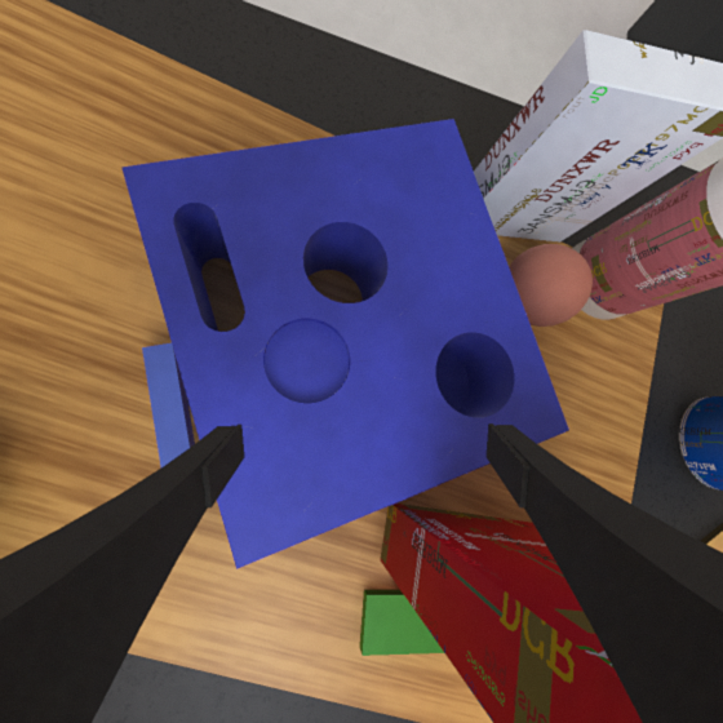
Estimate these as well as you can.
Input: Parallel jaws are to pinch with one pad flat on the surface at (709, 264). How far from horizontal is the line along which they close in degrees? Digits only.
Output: 0
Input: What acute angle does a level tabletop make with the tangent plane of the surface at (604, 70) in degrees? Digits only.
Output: 0
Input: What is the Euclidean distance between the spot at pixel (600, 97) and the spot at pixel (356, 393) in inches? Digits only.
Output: 6.9
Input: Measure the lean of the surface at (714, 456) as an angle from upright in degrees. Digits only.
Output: 0
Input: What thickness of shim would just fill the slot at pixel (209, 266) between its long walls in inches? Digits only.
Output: 0.8
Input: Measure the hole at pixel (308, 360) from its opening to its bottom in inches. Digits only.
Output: 0.2
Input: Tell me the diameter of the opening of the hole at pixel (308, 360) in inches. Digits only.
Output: 1.7
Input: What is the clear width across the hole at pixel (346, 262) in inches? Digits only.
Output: 1.8
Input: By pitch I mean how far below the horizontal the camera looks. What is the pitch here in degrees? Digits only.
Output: 75
